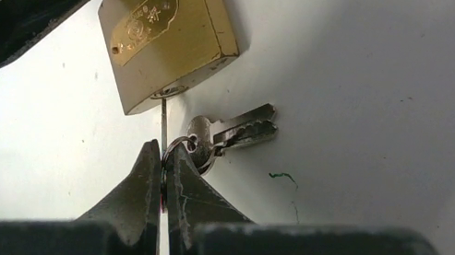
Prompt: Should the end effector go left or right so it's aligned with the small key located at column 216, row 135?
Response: right

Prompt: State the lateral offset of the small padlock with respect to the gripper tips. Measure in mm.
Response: left 1 mm

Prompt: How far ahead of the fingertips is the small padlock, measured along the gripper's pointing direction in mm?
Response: 32 mm

